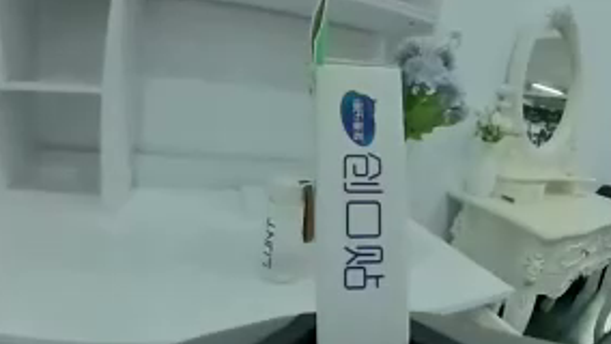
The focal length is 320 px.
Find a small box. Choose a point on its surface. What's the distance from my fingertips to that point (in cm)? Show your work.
Where the fingertips would meet: pixel (361, 311), depth ≈ 11.0 cm
Small box: pixel (360, 102), depth ≈ 9.6 cm
Forward = object depth - fingertip depth = 9.6 - 11.0 = -1.4 cm
Right of the fingertips ≈ -0.2 cm
Down from the fingertips ≈ -7.1 cm
Straight-line distance = sqrt(forward^2 + right^2 + down^2) = sqrt((-1.4)^2 + (-0.2)^2 + (-7.1)^2) = 7.2 cm
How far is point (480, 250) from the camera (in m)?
1.07
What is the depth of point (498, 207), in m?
1.05
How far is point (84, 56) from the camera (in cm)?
66.4
